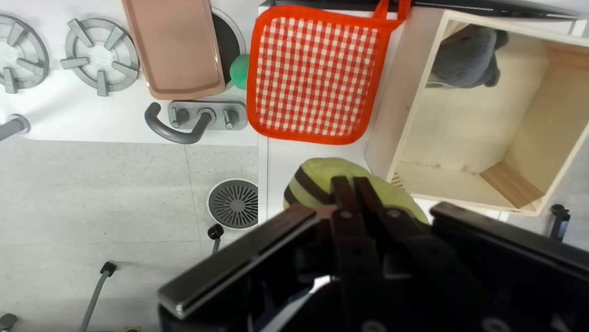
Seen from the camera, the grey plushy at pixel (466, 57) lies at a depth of 22.1 centimetres.
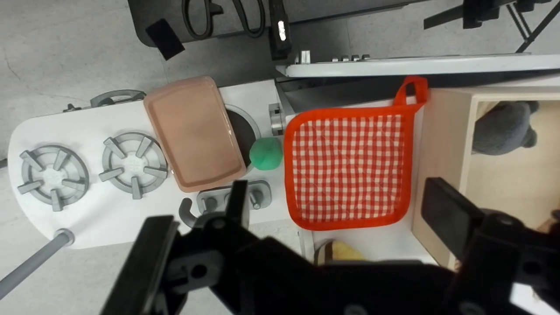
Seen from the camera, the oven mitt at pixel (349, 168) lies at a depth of 27.4 centimetres.
